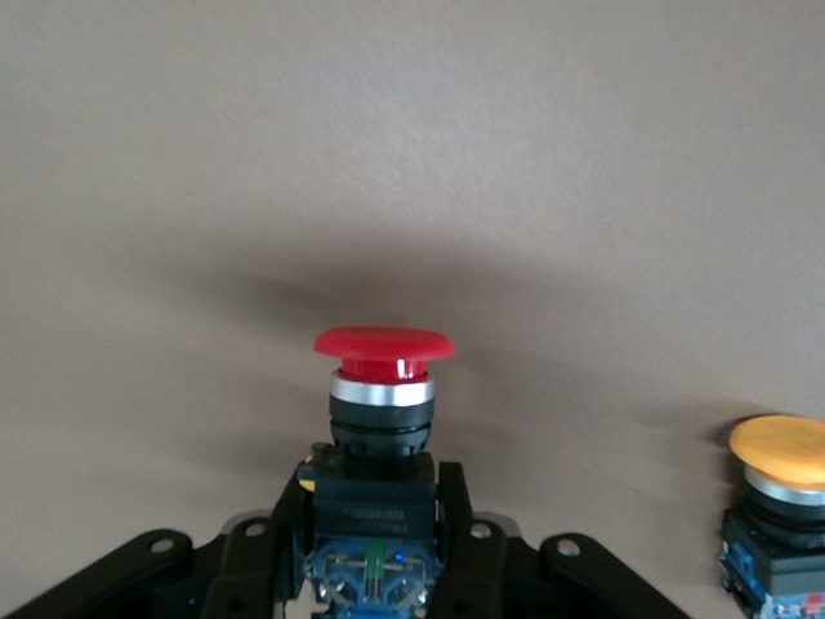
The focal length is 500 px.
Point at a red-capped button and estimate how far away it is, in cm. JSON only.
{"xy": [382, 355], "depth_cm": 13.3}
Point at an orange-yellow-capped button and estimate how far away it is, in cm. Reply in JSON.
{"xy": [783, 445], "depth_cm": 17.6}
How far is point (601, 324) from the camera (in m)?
0.186
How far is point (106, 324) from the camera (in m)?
0.189
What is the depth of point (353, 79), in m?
0.170
